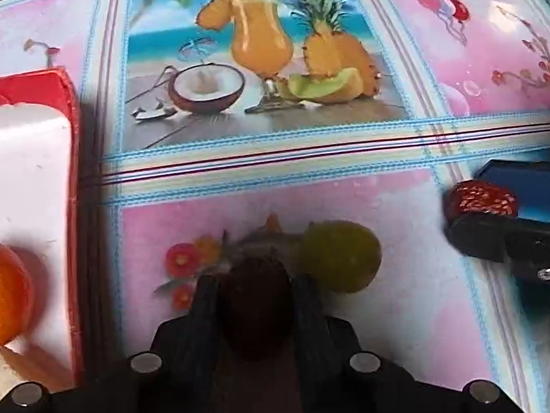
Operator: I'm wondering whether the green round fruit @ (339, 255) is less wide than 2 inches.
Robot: Yes
